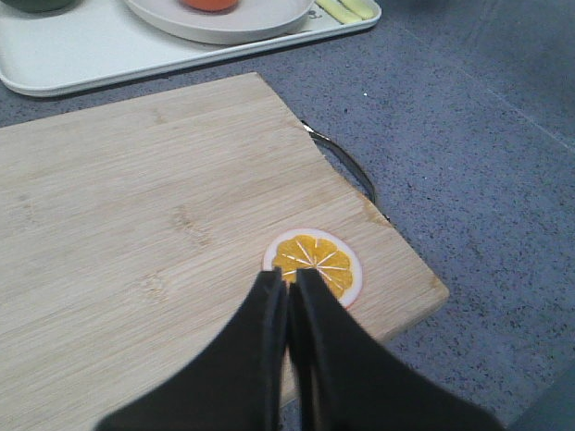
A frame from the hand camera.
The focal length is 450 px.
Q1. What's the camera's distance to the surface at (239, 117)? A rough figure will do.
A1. ~34 centimetres

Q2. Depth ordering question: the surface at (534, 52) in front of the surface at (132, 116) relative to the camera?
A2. no

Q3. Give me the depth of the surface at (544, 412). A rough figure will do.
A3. ~25 centimetres

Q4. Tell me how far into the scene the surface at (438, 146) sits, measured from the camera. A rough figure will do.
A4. ~38 centimetres

